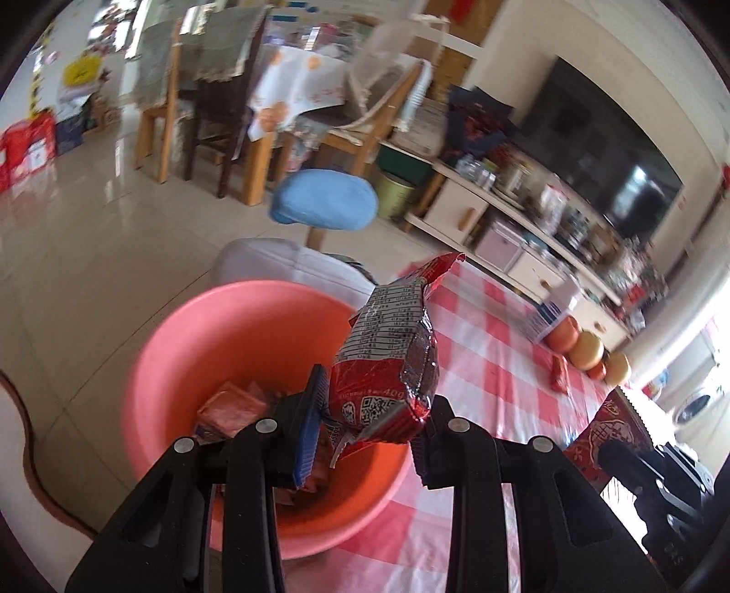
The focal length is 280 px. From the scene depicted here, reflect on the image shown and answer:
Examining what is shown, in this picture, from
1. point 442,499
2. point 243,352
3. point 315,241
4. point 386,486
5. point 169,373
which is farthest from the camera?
point 315,241

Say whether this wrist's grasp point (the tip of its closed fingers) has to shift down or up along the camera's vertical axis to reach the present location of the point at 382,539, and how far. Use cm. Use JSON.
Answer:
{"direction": "down", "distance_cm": 15.3}

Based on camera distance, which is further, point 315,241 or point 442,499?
point 315,241

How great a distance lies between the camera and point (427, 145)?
133.5cm

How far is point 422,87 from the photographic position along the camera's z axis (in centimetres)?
98.1

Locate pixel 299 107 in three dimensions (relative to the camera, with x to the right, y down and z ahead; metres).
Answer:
(-0.285, -0.821, 0.959)

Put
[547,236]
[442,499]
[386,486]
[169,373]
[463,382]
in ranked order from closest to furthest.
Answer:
[386,486] → [169,373] → [442,499] → [463,382] → [547,236]

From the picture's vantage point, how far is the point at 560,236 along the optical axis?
4.240ft

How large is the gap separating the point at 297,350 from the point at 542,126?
1702 mm

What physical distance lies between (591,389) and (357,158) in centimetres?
124.1

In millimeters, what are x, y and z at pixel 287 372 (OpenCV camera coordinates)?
(-90, 80, 301)

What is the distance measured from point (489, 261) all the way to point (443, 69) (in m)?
1.17

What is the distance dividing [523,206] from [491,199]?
0.22 m

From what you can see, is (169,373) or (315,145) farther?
(315,145)

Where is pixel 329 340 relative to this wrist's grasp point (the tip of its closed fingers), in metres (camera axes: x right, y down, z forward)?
(-0.035, 0.001, 0.130)

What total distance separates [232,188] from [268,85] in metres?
0.61

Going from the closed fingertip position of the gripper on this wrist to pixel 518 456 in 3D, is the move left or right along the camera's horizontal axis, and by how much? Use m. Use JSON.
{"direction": "right", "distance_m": 0.045}

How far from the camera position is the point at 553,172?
49.04 inches

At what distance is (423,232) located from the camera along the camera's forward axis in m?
1.63

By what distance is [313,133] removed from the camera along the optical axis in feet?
3.66

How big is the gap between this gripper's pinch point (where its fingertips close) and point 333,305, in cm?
12.9

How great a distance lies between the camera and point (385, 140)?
4.479 ft

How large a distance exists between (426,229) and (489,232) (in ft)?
1.12

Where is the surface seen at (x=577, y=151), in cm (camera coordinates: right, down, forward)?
(122.3, -87.4, 110.4)

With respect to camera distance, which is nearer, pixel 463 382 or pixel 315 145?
pixel 463 382

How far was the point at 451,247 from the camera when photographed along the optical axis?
1591 mm

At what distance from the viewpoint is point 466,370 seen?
1.088 ft
